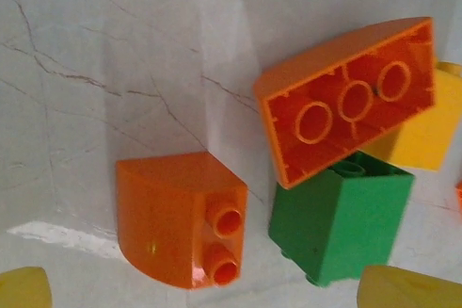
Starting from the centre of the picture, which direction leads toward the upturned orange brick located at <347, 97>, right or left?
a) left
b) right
b
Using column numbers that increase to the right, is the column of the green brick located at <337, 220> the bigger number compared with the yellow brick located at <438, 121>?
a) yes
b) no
b
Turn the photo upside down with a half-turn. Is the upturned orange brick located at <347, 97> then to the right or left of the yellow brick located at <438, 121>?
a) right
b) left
a
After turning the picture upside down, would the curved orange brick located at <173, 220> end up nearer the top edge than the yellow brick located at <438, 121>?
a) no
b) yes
b
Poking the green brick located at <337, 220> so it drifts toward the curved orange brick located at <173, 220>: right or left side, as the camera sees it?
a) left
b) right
b
